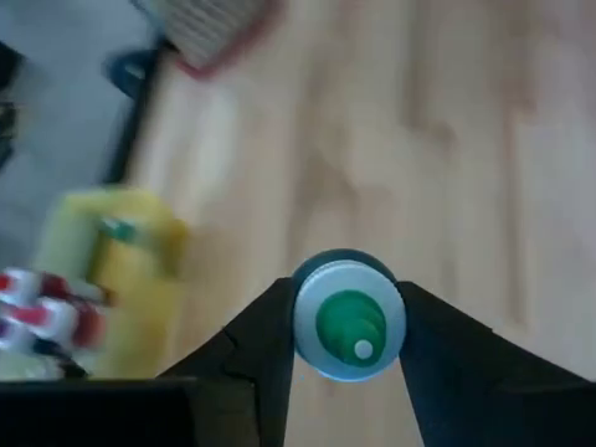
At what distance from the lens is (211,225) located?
0.386 metres

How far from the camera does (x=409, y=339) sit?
90 mm

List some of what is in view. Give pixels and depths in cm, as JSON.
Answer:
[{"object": "green-capped bottle", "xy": [350, 316], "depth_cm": 8.6}]

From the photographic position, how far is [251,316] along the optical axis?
0.082m

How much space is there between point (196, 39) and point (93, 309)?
305 mm

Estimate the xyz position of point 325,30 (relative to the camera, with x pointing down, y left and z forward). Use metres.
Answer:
(-0.197, -0.029, 0.411)

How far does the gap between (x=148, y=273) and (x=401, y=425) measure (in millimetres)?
233

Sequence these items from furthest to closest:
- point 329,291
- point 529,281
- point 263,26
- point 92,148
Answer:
point 92,148 → point 263,26 → point 529,281 → point 329,291

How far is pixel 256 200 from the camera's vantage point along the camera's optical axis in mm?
373

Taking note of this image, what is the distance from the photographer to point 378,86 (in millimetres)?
357

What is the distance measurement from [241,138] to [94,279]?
21.6 cm

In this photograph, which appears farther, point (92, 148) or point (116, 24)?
point (116, 24)

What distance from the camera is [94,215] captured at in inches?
16.90

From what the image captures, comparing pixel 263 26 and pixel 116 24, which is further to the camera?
pixel 116 24

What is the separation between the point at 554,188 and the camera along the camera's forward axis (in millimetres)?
263

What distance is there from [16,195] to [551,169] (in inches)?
103.60

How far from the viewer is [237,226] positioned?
37.2 cm

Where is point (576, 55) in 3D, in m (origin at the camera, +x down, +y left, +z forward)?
(-0.123, -0.204, 0.287)
